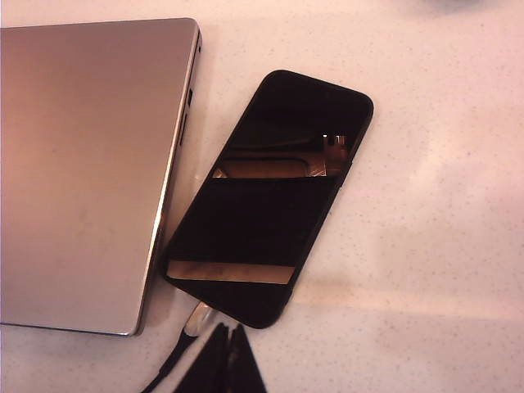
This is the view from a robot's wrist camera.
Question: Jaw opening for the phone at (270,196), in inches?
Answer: Around 3 in, I'd say.

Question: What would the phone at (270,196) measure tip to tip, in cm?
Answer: It's about 17 cm long.

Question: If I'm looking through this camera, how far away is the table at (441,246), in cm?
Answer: Depth: 22 cm.

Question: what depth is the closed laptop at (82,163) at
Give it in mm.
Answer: Around 246 mm.

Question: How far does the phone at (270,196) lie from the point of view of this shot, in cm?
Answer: I'd say 23 cm.

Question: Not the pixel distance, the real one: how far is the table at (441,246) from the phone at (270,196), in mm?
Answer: Roughly 104 mm in a straight line.

